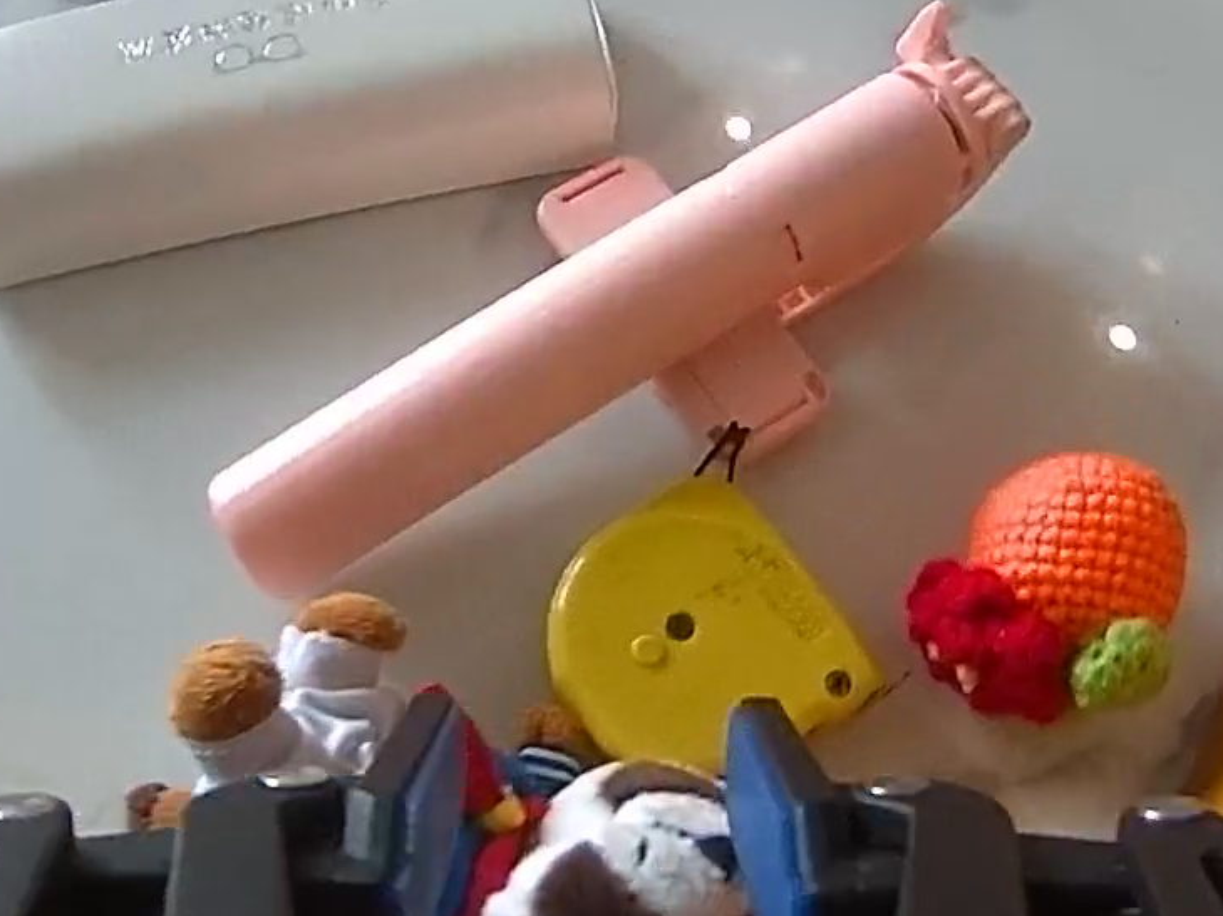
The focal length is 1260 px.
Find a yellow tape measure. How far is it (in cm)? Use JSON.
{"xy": [697, 633], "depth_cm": 21.8}
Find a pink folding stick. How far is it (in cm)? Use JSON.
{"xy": [605, 288], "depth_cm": 23.0}
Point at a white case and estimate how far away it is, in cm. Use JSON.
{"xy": [268, 123], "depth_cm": 26.2}
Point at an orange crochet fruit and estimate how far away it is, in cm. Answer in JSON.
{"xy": [1081, 556], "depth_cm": 20.5}
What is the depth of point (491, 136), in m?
0.27
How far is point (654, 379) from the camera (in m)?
0.25
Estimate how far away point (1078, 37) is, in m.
0.31
